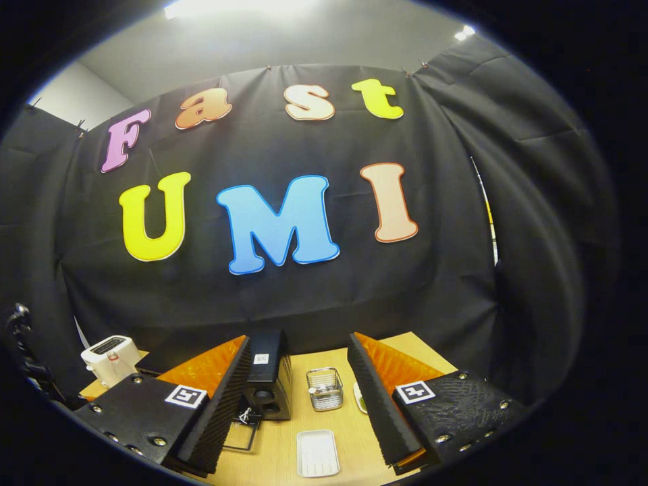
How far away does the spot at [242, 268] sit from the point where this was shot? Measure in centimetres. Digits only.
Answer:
62.6
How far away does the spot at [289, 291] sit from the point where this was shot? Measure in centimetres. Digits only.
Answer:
65.1
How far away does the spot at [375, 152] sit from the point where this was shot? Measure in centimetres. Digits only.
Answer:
69.8
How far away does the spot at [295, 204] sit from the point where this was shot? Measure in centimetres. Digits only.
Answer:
65.3
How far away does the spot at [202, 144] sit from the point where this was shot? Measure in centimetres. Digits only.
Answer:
58.5
